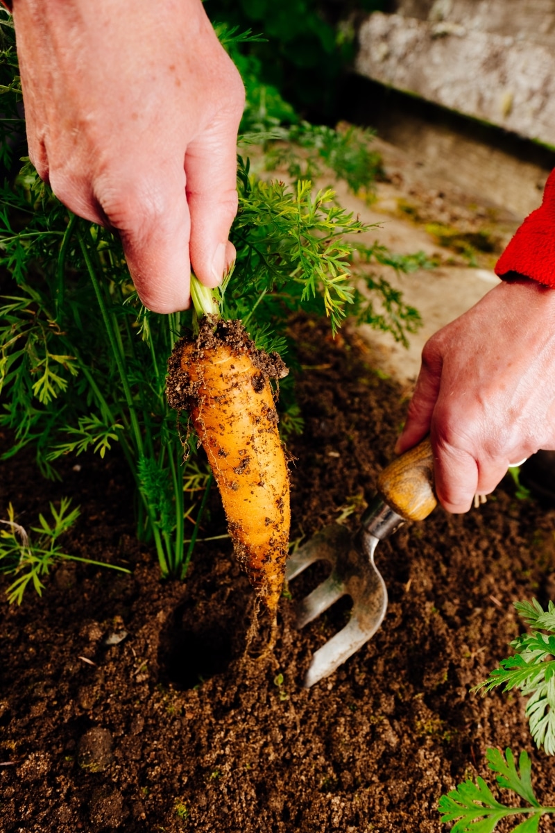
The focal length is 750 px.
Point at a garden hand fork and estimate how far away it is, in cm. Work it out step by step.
Position in the image: (358, 558)
Opposite edges: (305, 686), (422, 441)
Size in the image = √((422 − 305)² + (686 − 441)²) = 272 px
Physical size ≈ 13.9 cm
Distance = focal length × physical size ÷ size in the image = 750 × 13.9 ÷ 272 = 38.3 cm
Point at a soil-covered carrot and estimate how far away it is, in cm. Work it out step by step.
Position in the image: (238, 441)
Opposite edges: (209, 318), (274, 613)
Size in the image = √((274 − 209)² + (613 − 318)²) = 302 px
Physical size ≈ 13.1 cm
Distance = focal length × physical size ÷ size in the image = 750 × 13.1 ÷ 302 = 32.5 cm
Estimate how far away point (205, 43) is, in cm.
25.2
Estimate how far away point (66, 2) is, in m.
0.234
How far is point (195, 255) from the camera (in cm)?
28.2
